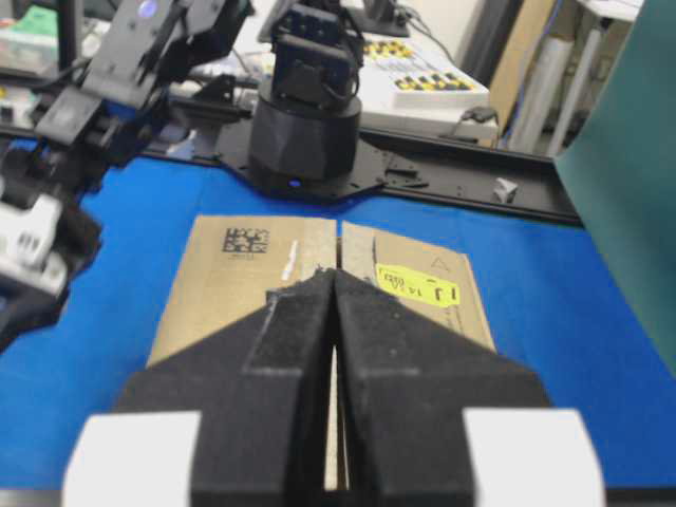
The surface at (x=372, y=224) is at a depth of 30.0 inches.
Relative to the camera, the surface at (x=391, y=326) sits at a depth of 4.6 inches.
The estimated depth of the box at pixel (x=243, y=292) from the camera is 17.1 inches.
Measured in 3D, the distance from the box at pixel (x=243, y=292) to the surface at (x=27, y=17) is 109.4 inches.
